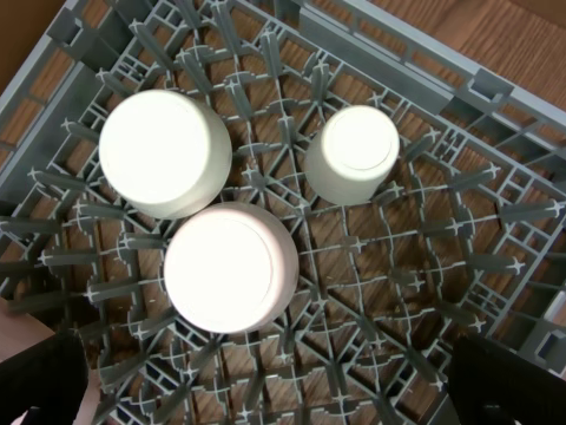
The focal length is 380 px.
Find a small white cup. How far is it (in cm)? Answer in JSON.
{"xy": [166, 152], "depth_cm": 31.8}
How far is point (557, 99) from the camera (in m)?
0.377
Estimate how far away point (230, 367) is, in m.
0.387
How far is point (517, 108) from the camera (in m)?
0.315
